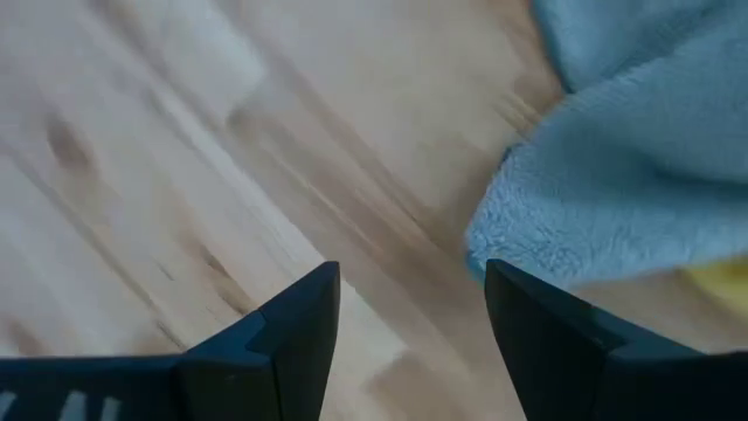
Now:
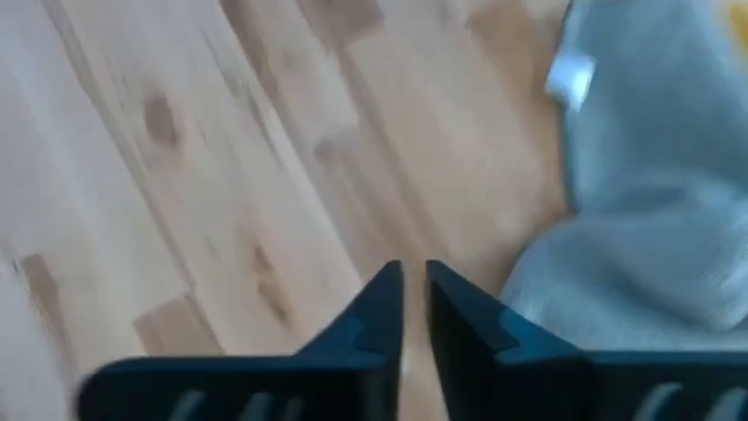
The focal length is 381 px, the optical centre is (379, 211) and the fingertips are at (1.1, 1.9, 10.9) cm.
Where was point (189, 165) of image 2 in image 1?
[107, 182]
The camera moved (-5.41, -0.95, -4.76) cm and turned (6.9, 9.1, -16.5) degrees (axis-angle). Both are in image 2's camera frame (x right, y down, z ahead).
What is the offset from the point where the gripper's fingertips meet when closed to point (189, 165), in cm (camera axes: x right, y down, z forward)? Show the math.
In image 1: (107, 182)
Lens distortion: small
With the camera's turn undone = (107, 182) rotated by (-6.9, -9.1, 16.5) degrees = (26, 132)
Parallax in x = 26 - 189 = -163 px
Pixels from centre = 26 - 379 = -353 px
Depth = (focal length * move right - pixels from centre * move ahead) / parallax = (381 * (-5.41) - (-353) * (-4.76)) / (-163) = (-2061.21 - 1680.28) / (-163) = -3741.49 / (-163) = 23.0 cm
Right of the camera = (x - centre x) * depth / focal length = (189 - 379) * 23.0 / 381 = -11.5 cm
Down from the camera = (y - centre y) * depth / focal length = (165 - 211) * 23.0 / 381 = -2.8 cm
From the fingertips = (right, down, depth) - fingertips = (-11.5, -2.8, 23.0) - (1.1, 1.9, 10.9) = (-12.6, -4.7, 12.1) cm
Is that point where the fingertips would close? no
